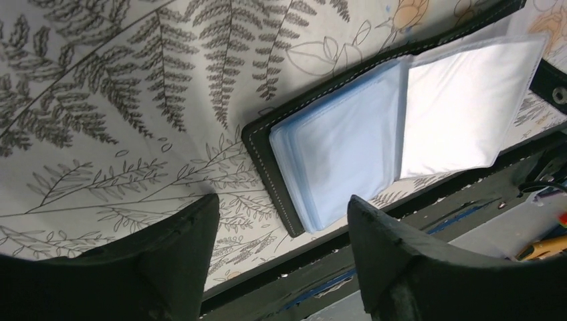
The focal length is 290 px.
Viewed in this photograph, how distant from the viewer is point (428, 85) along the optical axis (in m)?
0.14

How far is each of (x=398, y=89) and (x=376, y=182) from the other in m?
0.07

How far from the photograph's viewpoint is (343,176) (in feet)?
0.53

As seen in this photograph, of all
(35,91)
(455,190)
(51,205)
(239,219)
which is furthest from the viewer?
(455,190)

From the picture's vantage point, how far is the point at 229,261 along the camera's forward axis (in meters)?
0.19

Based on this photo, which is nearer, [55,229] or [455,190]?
[55,229]

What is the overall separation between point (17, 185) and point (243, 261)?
134 mm

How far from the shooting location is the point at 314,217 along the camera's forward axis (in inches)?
6.86

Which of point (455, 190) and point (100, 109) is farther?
point (455, 190)

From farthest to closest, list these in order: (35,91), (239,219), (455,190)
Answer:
1. (455,190)
2. (239,219)
3. (35,91)

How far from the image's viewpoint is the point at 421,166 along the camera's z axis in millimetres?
192

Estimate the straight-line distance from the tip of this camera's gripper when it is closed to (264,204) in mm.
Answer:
25

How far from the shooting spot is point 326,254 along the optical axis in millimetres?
250

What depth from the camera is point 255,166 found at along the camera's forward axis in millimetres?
137

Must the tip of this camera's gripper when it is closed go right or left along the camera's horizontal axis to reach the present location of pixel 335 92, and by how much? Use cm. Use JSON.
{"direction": "right", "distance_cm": 2.5}

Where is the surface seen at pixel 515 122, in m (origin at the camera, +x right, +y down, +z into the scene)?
(0.192, -0.035, 0.237)

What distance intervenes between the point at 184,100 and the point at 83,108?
0.109 feet

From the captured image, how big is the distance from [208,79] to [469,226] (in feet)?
1.24

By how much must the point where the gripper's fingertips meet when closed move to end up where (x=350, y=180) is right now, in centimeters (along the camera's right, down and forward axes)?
(4.0, -0.9, 1.9)

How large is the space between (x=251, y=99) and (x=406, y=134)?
0.10 m

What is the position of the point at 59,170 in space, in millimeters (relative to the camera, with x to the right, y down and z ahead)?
(-85, 3, 108)

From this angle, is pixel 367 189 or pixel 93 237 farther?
pixel 367 189

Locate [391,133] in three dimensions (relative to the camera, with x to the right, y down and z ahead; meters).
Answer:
(0.059, -0.017, 0.159)

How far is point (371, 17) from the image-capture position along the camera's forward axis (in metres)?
0.12

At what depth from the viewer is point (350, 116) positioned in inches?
5.36

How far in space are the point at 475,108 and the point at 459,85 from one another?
2.0 cm

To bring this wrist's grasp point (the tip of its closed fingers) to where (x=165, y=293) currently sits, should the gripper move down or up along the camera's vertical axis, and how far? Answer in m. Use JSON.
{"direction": "down", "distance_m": 0.019}
